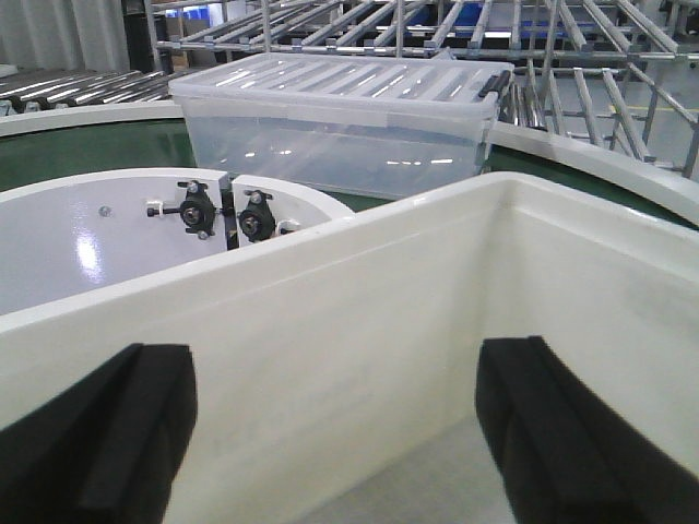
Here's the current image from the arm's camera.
> Tell me which of the spot at <667, 253> and the spot at <380, 356> sits nearer to the lens.
The spot at <667, 253>
> Could you estimate how far the spot at <591, 355> is from the camera? Give it in mm.
366 millimeters
> Check if the spot at <344, 207> is closer to camera than the spot at <620, 228>.
No
> Less than 900 millimeters between the lens and the spot at <336, 380>?
Yes
> Depth of the spot at <116, 347> from the viewer? Give it in mm.
266 millimeters
